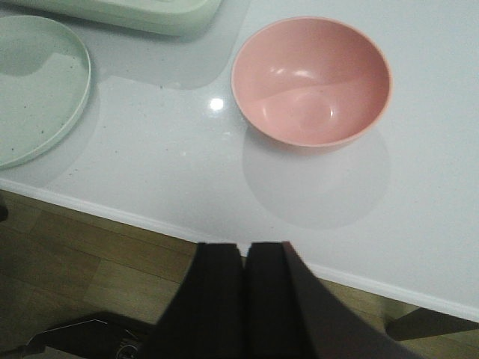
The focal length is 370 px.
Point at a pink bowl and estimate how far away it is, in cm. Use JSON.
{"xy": [311, 78], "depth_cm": 36.9}
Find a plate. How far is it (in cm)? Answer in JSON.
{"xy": [46, 65], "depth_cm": 39.4}
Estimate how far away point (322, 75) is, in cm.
36.6
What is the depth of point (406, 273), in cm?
30.4
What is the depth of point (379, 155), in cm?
34.6
